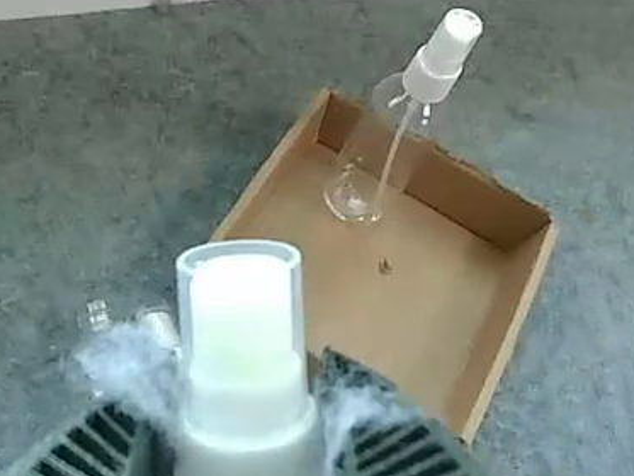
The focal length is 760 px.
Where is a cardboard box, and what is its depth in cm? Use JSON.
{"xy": [418, 293], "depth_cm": 43.3}
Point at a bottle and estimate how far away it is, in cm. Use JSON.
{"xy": [403, 99], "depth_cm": 39.3}
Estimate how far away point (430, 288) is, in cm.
43.7
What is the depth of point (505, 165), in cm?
49.7
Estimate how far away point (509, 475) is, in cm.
38.8
